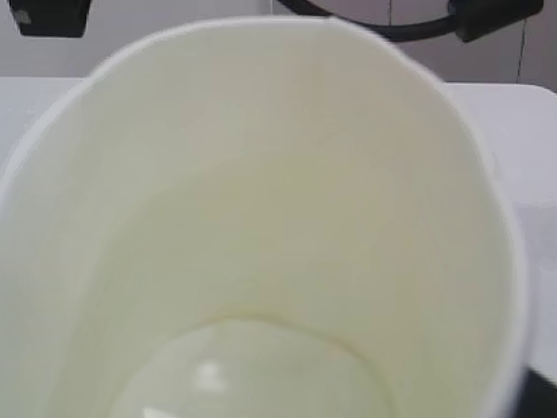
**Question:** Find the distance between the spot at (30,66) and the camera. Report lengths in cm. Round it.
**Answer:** 76

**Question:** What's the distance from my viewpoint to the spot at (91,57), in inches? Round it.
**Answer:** 33

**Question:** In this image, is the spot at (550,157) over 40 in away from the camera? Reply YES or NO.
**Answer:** NO

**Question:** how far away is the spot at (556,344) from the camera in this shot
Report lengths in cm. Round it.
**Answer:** 35

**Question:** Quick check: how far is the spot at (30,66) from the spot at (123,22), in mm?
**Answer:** 139

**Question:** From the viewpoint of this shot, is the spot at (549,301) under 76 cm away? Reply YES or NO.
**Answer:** YES

